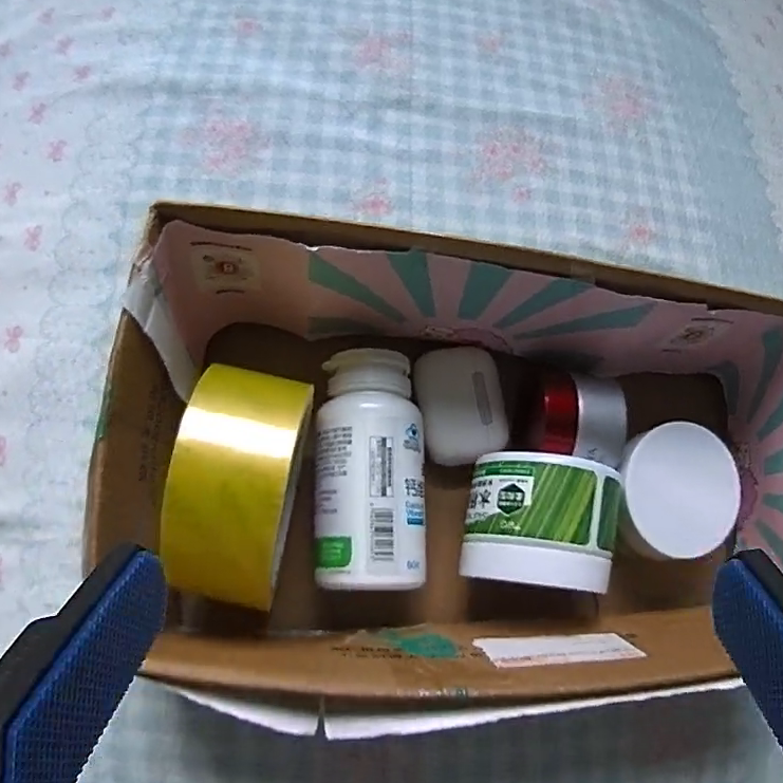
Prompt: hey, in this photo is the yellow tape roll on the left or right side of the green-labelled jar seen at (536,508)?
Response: left

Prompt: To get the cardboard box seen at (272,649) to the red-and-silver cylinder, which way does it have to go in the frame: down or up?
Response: up

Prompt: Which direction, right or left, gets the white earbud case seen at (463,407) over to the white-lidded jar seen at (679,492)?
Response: right

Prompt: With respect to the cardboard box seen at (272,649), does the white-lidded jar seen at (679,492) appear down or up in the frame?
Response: up

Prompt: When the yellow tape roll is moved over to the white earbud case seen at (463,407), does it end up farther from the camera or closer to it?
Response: farther

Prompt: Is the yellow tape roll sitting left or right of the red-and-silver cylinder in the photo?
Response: left

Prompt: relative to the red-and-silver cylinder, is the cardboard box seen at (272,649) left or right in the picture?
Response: left

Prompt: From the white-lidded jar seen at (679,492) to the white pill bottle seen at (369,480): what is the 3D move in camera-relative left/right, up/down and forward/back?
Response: left: 5.8 inches / up: 0.6 inches / back: 1.3 inches

